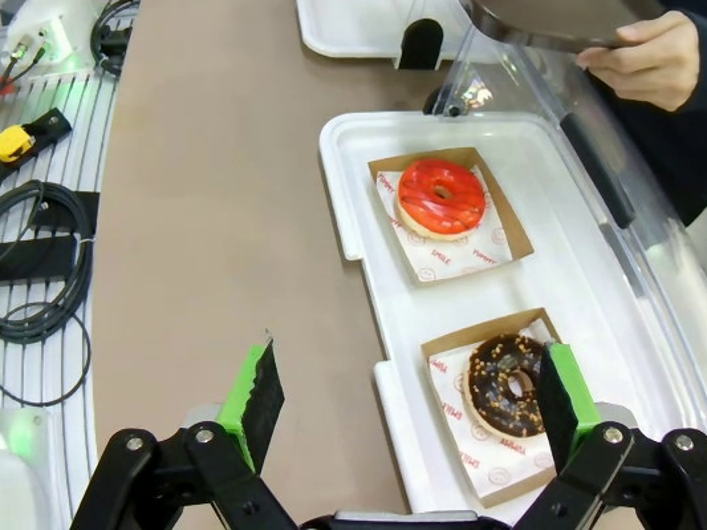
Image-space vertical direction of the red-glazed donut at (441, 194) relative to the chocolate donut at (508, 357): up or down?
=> Up
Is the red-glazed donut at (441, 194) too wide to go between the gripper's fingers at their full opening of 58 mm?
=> Yes
